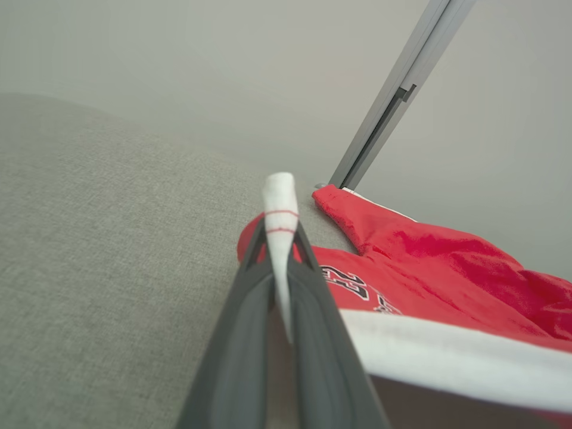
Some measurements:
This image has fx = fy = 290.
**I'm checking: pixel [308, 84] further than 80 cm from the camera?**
no

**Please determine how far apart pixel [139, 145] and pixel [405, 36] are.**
Looks like 48.4 cm.

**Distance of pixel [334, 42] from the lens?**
Around 52.0 cm.

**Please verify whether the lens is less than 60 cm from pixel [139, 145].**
yes

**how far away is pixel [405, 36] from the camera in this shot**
50.5 cm from the camera.

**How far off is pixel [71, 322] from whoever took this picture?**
It's 15.3 cm away.

